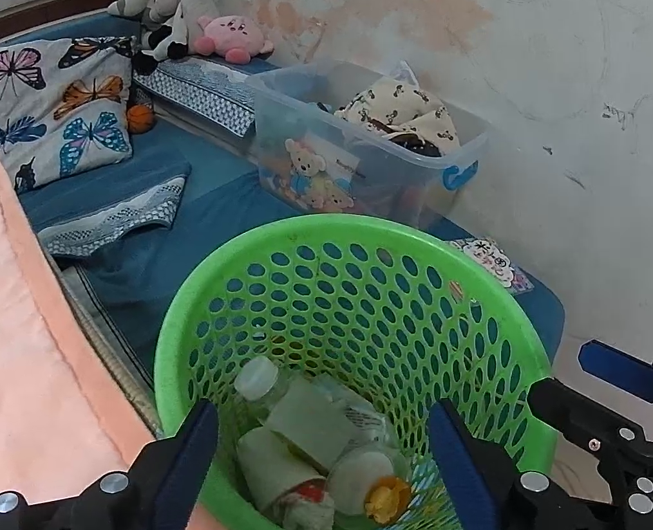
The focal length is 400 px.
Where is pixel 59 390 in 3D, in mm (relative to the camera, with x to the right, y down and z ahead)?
(-153, 68, 181)

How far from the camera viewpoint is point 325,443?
353mm

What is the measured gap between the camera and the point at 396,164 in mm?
613

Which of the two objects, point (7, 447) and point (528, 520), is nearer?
point (528, 520)

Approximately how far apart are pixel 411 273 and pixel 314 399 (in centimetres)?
15.0

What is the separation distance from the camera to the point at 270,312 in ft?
1.14

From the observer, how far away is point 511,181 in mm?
778

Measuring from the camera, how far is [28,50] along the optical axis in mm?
736

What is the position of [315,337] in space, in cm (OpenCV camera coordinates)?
(-1.2, 7.4, 40.2)

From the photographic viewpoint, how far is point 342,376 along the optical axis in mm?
444

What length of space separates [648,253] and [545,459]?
27.03 inches

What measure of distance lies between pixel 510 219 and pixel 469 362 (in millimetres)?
596

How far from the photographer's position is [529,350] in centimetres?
26.9

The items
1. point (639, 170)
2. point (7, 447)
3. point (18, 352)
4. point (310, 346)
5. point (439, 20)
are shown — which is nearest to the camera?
point (7, 447)

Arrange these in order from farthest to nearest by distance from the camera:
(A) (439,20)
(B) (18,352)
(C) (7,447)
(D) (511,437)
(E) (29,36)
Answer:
1. (E) (29,36)
2. (A) (439,20)
3. (D) (511,437)
4. (B) (18,352)
5. (C) (7,447)

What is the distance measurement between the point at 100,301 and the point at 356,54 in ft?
2.56

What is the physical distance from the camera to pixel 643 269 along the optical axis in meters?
0.64

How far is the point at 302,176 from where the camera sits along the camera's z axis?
2.530 ft

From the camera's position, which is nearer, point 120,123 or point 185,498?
point 185,498

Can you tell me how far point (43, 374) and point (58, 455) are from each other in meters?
0.05

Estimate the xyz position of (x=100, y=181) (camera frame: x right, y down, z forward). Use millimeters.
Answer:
(-539, -213, 833)

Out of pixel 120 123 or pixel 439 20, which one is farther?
pixel 120 123

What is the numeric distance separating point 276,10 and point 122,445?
111.4 cm
